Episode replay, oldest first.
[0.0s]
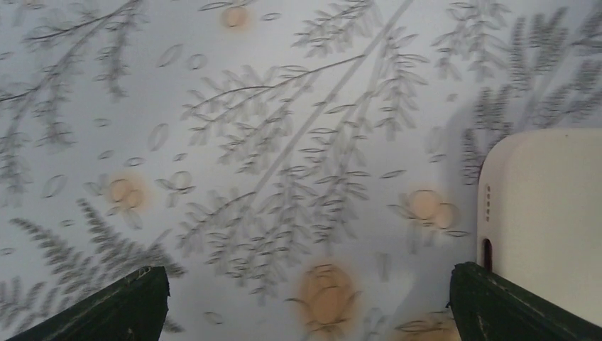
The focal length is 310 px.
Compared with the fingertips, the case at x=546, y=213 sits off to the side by 7.2 cm to the right.
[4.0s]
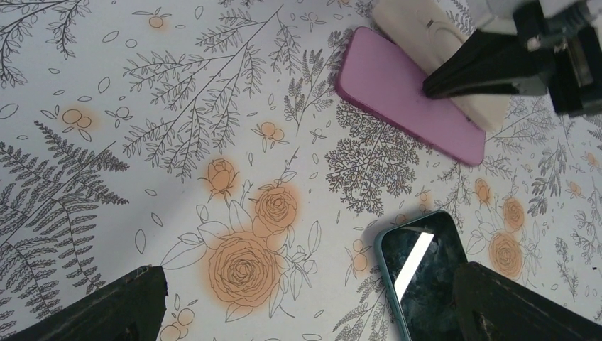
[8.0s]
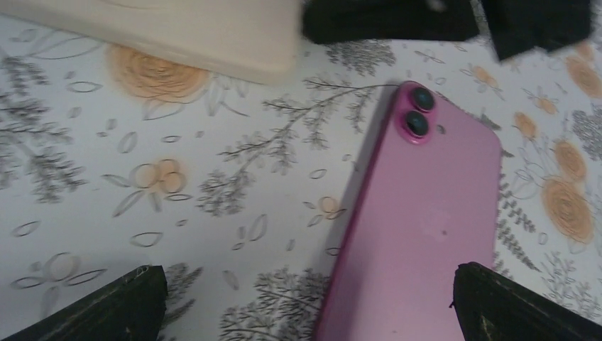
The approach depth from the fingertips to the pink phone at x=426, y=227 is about 4.3 cm.
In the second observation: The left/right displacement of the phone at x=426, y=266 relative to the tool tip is 8.3 cm to the right.
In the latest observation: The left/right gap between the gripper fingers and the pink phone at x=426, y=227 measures 5.3 cm to the right.
